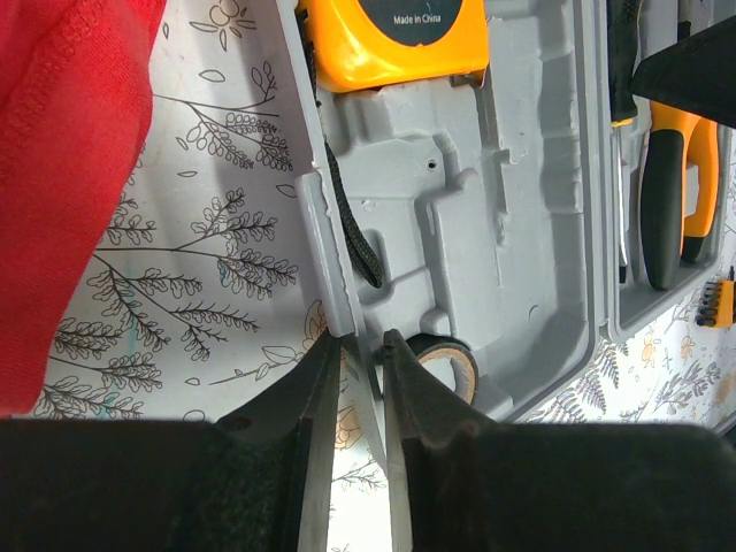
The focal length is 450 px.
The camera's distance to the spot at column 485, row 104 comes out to 156 mm.
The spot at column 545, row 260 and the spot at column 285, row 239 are 117 mm apart.
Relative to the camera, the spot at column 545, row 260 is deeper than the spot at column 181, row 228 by 72 mm.
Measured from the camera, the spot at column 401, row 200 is 145 mm away.
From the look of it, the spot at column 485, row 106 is 156 mm from the camera.
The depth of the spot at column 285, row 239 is 140 mm.
